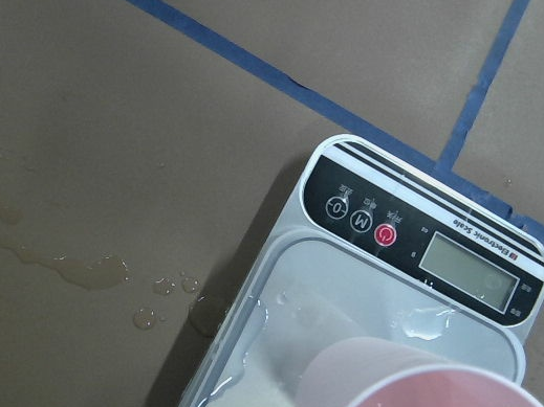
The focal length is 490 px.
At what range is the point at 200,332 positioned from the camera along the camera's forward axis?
0.254 m

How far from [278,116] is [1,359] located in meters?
0.187

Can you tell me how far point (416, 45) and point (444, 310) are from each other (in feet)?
0.492

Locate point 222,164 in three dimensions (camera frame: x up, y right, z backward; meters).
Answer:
(0.021, -0.026, -0.261)

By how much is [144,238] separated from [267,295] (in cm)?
7.0

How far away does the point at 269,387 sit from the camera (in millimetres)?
244

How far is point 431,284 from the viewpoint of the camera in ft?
0.838

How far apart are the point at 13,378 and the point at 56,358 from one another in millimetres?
22

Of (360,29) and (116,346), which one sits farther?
(360,29)

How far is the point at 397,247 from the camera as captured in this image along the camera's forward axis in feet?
0.831

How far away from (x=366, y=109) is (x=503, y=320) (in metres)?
0.137

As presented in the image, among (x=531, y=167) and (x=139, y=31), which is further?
(x=531, y=167)

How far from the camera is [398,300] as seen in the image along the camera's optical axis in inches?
9.98

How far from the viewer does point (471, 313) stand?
259 millimetres

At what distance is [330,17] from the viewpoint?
0.274 metres

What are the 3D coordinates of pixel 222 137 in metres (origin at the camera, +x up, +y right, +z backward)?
(0.035, -0.026, -0.261)

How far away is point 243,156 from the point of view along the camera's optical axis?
0.262 meters

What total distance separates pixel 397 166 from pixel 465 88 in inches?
2.89

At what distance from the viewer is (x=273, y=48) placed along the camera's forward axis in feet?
0.879

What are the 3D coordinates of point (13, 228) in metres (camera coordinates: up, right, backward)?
(-0.013, -0.130, -0.243)

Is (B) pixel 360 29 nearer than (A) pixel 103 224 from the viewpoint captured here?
No
